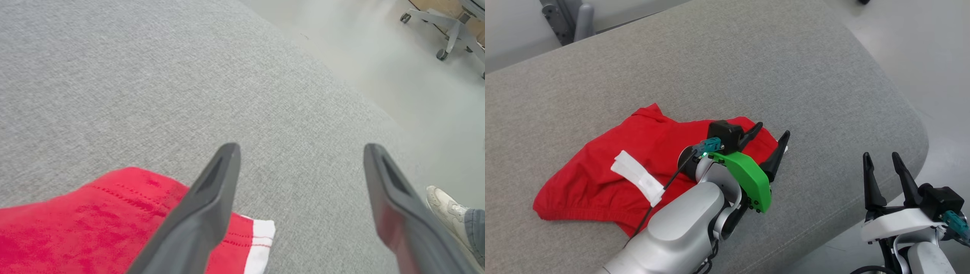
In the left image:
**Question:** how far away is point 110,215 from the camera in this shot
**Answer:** 15.0 cm

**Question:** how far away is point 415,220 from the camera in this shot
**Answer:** 7.0 cm

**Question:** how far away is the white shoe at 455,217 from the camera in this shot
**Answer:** 73.8 cm

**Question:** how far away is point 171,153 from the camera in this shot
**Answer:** 21.9 cm

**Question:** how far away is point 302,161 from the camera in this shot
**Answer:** 26.2 cm

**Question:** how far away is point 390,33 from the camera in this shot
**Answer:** 171.3 cm

